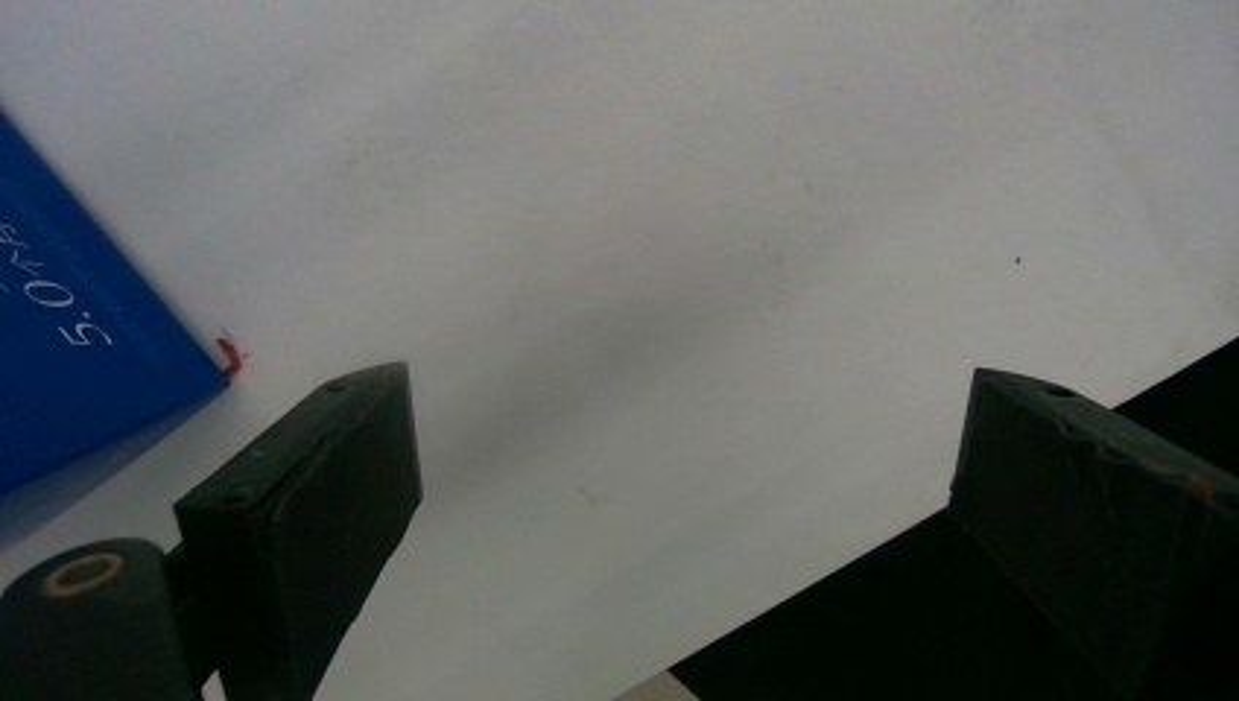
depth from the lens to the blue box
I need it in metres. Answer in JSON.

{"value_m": 0.129}

